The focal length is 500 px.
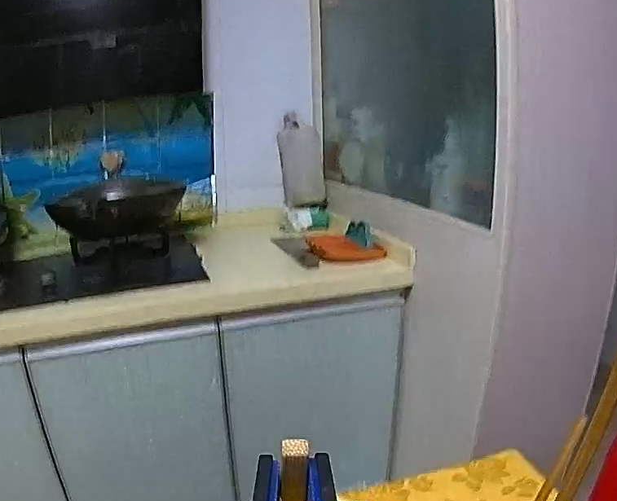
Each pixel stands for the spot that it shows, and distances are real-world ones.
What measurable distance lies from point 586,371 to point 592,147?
44.3cm

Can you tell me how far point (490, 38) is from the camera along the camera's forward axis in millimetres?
693

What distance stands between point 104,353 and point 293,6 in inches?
42.52

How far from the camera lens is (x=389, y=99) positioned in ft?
3.442

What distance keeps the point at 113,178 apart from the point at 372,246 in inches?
22.25

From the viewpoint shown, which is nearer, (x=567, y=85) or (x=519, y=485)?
(x=519, y=485)

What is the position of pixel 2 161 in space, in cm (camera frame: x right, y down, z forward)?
(-80.3, -27.5, 115.8)

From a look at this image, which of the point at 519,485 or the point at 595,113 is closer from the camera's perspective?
the point at 519,485

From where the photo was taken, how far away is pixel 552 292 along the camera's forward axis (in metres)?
0.783

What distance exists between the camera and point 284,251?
1.134 metres

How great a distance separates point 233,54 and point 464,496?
48.10 inches

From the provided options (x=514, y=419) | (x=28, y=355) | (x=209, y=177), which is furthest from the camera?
(x=209, y=177)

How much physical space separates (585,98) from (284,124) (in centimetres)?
85.7

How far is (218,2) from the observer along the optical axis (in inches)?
49.93

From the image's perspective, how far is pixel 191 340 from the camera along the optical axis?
87.3 centimetres

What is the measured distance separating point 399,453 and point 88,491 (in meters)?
0.706

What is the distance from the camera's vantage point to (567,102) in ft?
2.313

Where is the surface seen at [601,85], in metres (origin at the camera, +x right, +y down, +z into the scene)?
(0.495, -0.306, 0.724)

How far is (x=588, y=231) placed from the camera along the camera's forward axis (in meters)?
0.783

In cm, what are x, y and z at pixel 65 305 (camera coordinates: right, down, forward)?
(-43.5, 8.6, 82.5)

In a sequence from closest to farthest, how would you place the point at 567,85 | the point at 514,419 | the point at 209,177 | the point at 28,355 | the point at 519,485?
the point at 519,485
the point at 567,85
the point at 28,355
the point at 514,419
the point at 209,177

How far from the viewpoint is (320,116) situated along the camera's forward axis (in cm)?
142.6
